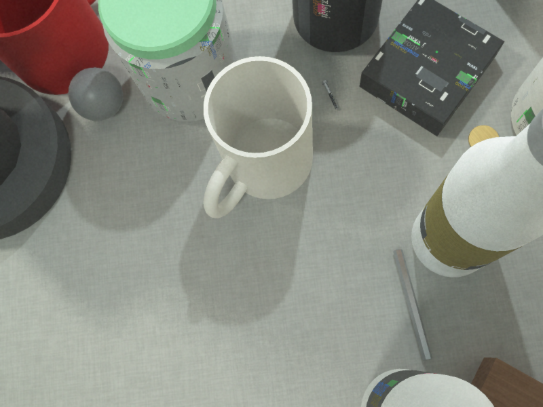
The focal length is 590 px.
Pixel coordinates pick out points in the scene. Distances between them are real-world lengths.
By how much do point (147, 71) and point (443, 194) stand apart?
212 millimetres

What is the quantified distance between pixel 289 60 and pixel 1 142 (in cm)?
23.6

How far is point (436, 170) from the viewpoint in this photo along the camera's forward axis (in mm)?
468

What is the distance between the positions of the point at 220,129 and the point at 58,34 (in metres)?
0.140

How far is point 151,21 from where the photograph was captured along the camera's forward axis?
0.384 meters

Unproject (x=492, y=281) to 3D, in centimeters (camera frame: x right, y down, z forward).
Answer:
(16.5, 5.8, 44.3)

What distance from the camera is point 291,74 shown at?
0.390 meters

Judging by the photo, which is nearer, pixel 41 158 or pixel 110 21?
pixel 110 21

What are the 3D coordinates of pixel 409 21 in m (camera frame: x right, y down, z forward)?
(0.110, -0.145, 0.471)

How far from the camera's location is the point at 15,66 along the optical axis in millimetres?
464

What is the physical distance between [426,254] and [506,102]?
0.151 metres

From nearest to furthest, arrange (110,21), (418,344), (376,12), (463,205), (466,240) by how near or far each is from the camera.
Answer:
(463,205)
(466,240)
(110,21)
(418,344)
(376,12)

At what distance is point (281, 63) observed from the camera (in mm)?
388

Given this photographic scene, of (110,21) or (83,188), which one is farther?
(83,188)

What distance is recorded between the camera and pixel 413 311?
43.6 centimetres

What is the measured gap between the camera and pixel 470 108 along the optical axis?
47.8cm

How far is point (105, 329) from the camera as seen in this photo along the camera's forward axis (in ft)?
1.494
